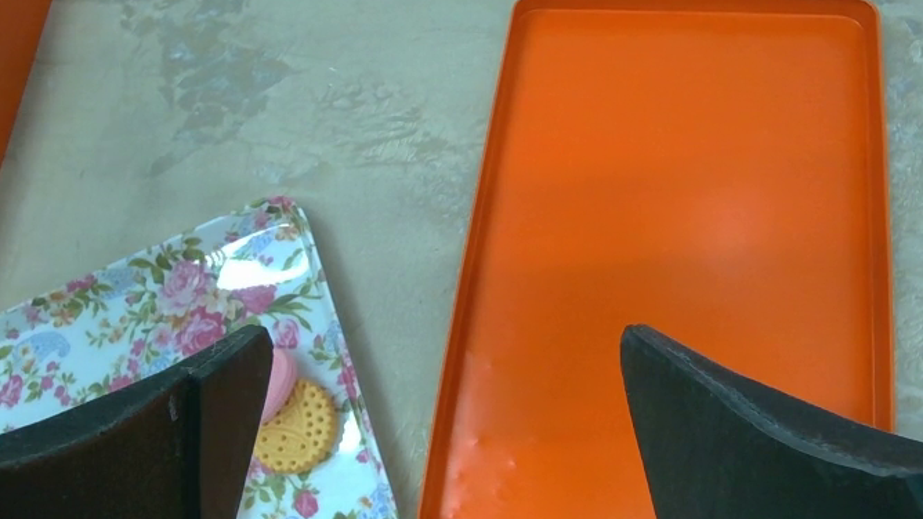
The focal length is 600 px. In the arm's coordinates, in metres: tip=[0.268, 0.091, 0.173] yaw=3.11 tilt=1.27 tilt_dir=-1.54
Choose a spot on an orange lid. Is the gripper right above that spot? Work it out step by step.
Orange lid: at (683, 184)
Where the gripper would land: (515, 423)
Error right in the picture ≈ 0.096 m
Error up in the picture ≈ 0.123 m
Picture right, in the arm's axes = (cos(yaw), sin(yaw)) = (cos(3.11), sin(3.11)) = (-1.000, 0.032)
Picture up, in the arm's axes = (-sin(yaw), cos(yaw)) = (-0.032, -1.000)
Move = error right × picture right + error up × picture up = 0.096 × (-1.000, 0.032) + 0.123 × (-0.032, -1.000) = (-0.100, -0.120) m
Goal = tip + move = (0.268, 0.091) + (-0.100, -0.120) = (0.168, -0.029) m
Distance to move = √((-0.100)² + (-0.120)²) = 0.156 m
Lined up (within 0.02 m)? 0.156 ≥ 0.02, so no
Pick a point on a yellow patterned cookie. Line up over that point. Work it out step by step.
Yellow patterned cookie: at (300, 427)
Where the gripper would land: (515, 423)
Error right in the picture ≈ -0.106 m
Error up in the picture ≈ -0.001 m
Picture right, in the arm's axes = (cos(yaw), sin(yaw)) = (cos(3.11), sin(3.11)) = (-1.000, 0.032)
Picture up, in the arm's axes = (-sin(yaw), cos(yaw)) = (-0.032, -1.000)
Move = error right × picture right + error up × picture up = -0.106 × (-1.000, 0.032) + (-0.001) × (-0.032, -1.000) = (0.106, -0.002) m
Goal = tip + move = (0.268, 0.091) + (0.106, -0.002) = (0.374, 0.089) m
Distance to move = √(0.106² + (-0.002)²) = 0.106 m
Lined up to begin with (within 0.02 m)? 0.106 ≥ 0.02, so no
